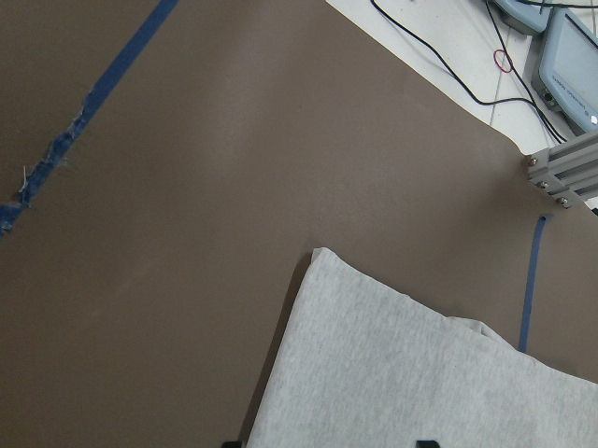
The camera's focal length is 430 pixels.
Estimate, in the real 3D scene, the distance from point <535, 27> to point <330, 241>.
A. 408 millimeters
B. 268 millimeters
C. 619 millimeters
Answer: C
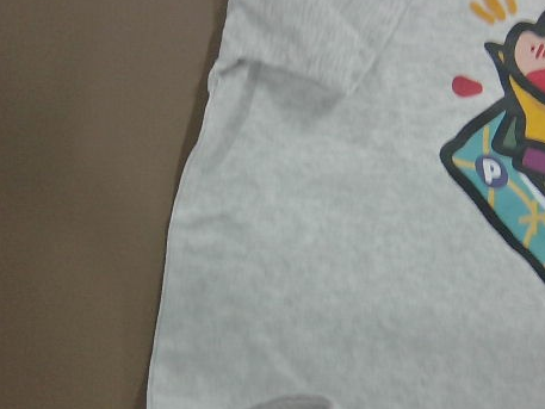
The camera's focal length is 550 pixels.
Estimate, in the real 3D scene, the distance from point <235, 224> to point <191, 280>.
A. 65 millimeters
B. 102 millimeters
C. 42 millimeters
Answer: C
